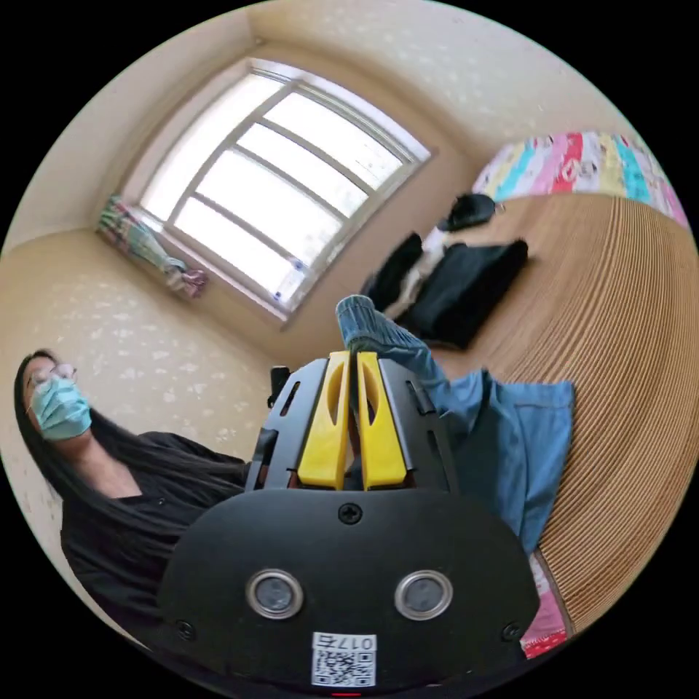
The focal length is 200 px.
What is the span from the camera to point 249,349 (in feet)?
5.044

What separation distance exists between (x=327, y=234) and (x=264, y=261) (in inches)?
21.35

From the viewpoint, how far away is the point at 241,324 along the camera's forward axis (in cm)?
148.3

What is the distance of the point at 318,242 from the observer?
4.701 feet

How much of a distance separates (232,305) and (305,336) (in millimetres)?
636

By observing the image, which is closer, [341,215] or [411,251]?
[411,251]

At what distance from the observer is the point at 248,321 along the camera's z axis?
148.4cm

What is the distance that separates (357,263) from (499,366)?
4.182 feet

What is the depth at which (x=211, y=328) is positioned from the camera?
133.8 centimetres

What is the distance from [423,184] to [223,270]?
5.558ft

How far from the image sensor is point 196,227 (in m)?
1.199

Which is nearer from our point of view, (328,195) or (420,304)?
(420,304)

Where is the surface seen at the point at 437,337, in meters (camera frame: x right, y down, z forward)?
(0.224, -0.058, 0.499)

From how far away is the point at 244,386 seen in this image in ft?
3.970

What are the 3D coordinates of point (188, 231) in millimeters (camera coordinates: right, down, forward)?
(-1372, -1078, 1195)

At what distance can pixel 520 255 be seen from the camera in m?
0.383

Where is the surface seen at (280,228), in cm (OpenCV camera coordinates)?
(-54.9, -102.0, 134.4)

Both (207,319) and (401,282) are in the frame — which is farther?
(207,319)

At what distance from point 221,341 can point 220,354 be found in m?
0.162

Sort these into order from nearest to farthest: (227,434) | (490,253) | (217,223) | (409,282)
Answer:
(490,253), (409,282), (227,434), (217,223)

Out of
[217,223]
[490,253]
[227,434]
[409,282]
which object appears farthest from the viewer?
[217,223]

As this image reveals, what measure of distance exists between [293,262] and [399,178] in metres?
1.049

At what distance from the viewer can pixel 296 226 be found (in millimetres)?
1358
